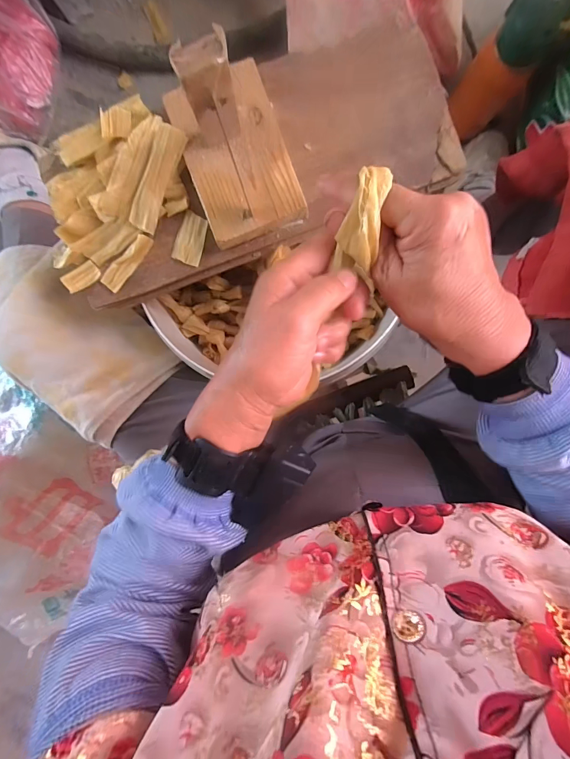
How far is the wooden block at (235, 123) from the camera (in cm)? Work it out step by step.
Edge pixels: (194, 42), (265, 232)
Actual size ≈ 15.7 cm
Size in pixels = √((265 - 194)² + (232 - 42)²) = 203 px
Focal length ≈ 360 px
Depth = focal length × actual size / size in pixels = 360 × 15.7 / 203 = 27.8 cm
